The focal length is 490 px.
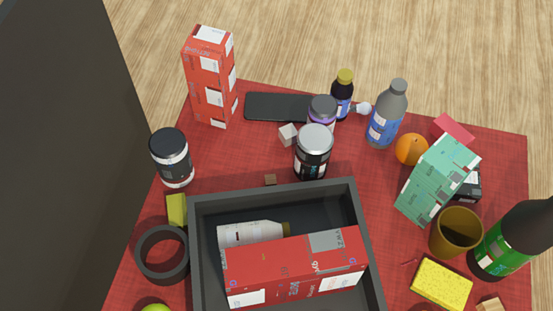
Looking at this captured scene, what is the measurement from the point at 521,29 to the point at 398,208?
1684 millimetres

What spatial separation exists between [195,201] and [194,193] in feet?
0.301

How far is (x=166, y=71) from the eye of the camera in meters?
2.046

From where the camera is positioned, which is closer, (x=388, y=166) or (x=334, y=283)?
(x=334, y=283)

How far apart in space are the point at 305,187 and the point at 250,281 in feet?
0.744

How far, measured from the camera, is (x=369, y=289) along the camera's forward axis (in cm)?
81.6

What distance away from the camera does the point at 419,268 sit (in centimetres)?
85.4

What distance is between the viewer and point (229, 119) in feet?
3.342

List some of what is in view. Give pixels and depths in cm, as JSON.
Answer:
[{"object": "block", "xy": [270, 179], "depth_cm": 93.6}, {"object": "cup", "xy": [456, 231], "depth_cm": 88.8}, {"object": "cube", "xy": [287, 134], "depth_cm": 97.7}]

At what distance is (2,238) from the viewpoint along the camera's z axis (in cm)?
82.4

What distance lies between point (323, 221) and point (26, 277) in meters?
0.567

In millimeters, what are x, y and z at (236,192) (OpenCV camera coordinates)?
(-71, 64, 863)

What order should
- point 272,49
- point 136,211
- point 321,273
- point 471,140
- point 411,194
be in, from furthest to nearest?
point 272,49 > point 136,211 > point 471,140 > point 411,194 > point 321,273

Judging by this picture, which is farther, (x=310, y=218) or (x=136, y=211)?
(x=136, y=211)

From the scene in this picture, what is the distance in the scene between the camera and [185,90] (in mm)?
1999

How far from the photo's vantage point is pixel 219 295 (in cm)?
84.5

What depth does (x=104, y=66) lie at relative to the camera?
1.052 metres

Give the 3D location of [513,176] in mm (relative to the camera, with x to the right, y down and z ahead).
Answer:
(470, 41, 976)
